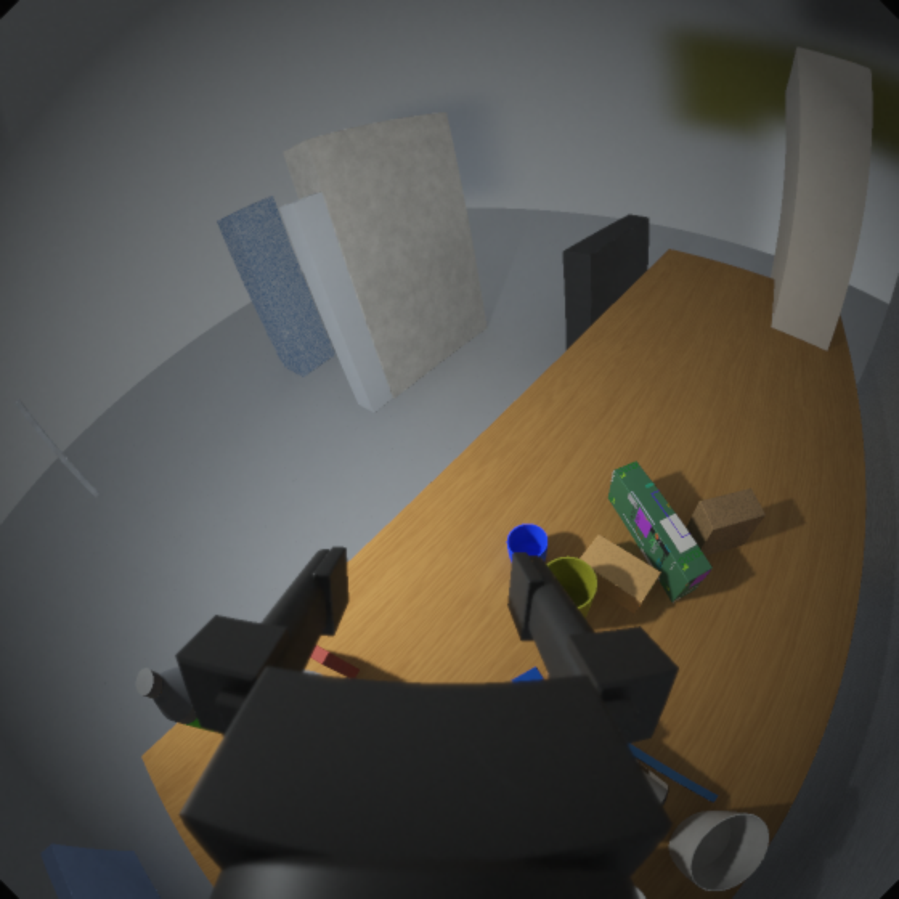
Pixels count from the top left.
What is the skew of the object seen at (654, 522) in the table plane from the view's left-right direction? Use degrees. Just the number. 75
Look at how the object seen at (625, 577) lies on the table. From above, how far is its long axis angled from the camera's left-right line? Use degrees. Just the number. 46
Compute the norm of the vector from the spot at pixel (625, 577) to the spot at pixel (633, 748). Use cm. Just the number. 19
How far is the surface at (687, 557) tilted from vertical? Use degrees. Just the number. 90
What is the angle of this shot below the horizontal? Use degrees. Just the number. 45
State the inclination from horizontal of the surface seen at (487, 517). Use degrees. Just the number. 0
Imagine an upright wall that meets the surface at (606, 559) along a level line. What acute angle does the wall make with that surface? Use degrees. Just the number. 90
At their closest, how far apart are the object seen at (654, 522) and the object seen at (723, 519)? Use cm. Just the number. 2
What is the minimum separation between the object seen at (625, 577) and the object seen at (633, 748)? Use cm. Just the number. 13
